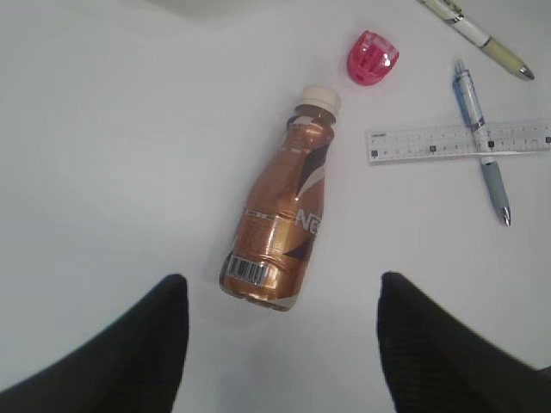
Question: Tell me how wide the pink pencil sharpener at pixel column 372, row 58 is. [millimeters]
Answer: Best guess: 36 mm.

